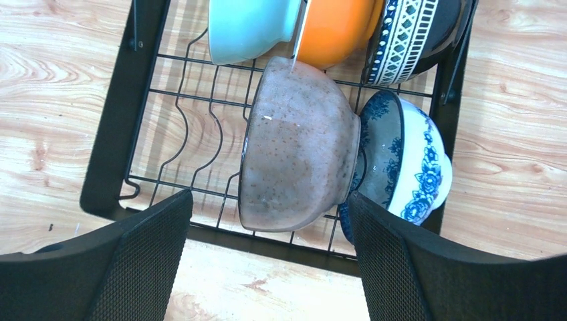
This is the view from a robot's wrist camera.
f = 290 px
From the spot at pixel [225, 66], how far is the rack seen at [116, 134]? 12.2 centimeters
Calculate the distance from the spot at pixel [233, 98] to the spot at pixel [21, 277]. 26.4 centimeters
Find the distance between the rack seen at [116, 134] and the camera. 26.0 centimeters
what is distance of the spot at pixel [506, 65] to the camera 28.4 centimeters
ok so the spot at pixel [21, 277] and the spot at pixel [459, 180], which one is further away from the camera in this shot the spot at pixel [459, 180]
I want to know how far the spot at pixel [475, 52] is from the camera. 28.8 centimeters
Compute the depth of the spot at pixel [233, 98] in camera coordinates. 30.3 centimeters
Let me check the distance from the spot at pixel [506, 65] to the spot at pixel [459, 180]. 12.5 centimeters
